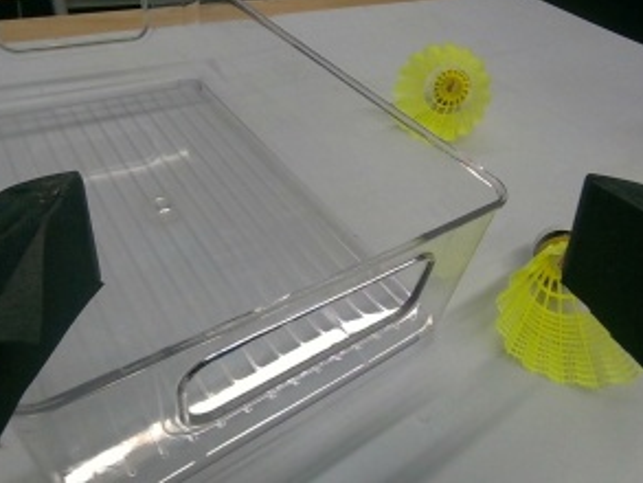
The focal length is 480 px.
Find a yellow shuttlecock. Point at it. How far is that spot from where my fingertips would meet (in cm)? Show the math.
Where the fingertips would meet: pixel (330, 199), depth ≈ 10.8 cm
Yellow shuttlecock: pixel (444, 82), depth ≈ 32.1 cm
Forward = object depth − fingertip depth = 32.1 − 10.8 = 21.3 cm
Right of the fingertips ≈ 8.6 cm
Down from the fingertips ≈ -8.8 cm
Total distance = √(forward² + right² + down²) = √(21.3² + 8.6² + (-8.8)²) = 24.6 cm
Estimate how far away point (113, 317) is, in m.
0.194
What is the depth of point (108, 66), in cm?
32.8
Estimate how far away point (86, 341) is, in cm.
18.4
